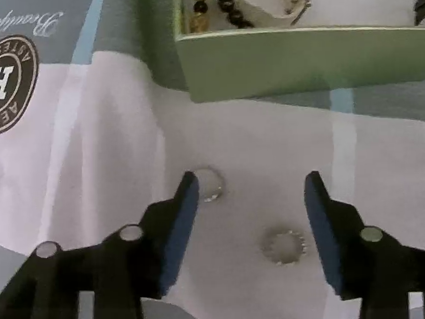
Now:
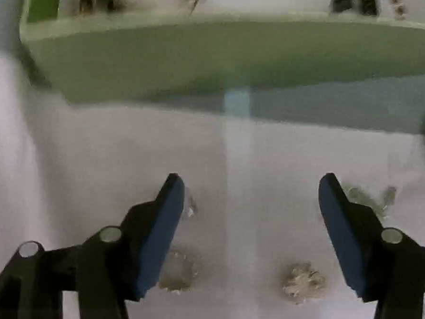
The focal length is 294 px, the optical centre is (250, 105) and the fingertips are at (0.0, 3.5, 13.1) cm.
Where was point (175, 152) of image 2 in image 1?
[288, 143]
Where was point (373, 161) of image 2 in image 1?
out of view
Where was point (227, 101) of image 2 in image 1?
[332, 98]
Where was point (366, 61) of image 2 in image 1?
out of view
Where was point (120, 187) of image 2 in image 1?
[240, 175]
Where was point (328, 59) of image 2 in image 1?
[420, 60]
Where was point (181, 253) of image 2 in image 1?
[295, 231]
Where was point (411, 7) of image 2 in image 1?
out of view
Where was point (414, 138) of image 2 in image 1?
out of view
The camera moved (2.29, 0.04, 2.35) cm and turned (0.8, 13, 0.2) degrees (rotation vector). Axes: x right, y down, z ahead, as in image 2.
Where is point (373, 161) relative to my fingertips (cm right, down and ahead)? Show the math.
Same point in image 1: out of view, so can't triangulate
Depth ≈ 17.8 cm
Right of the camera ≈ 8.1 cm
Down from the camera ≈ 3.7 cm
Offset = (right, down, depth) − fingertips = (8.1, 3.7, 17.8) − (0.0, 3.5, 13.1) = (8.1, 0.2, 4.7) cm
Would closing now pinch that exact spot? no
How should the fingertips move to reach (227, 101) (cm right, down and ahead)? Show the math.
Same point in image 1: (332, 98)
Lens distortion: too large to triangulate
Depth ≈ 16.2 cm
Right of the camera = (x − centre x) × depth ÷ focal length = (227 − 250) × 16.2 ÷ 294 = -1.3 cm
Down from the camera = (y − centre y) × depth ÷ focal length = (101 − 105) × 16.2 ÷ 294 = -0.2 cm
Offset = (right, down, depth) − fingertips = (-1.3, -0.2, 16.2) − (0.0, 3.5, 13.1) = (-1.3, -3.7, 3.1) cm
Would closing now pinch that exact spot? no
